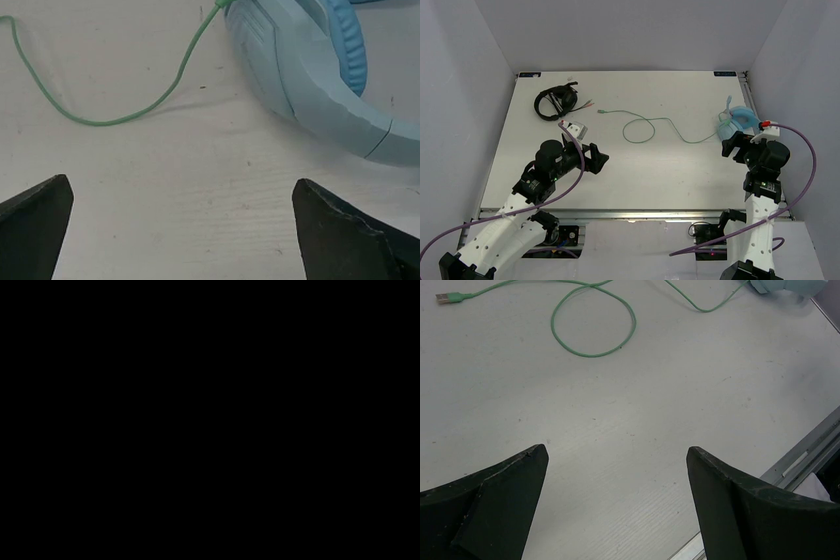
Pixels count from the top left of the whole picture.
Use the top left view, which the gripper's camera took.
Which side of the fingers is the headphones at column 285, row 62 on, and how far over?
right 5.6 centimetres
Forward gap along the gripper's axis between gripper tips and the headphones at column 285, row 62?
10.8 centimetres
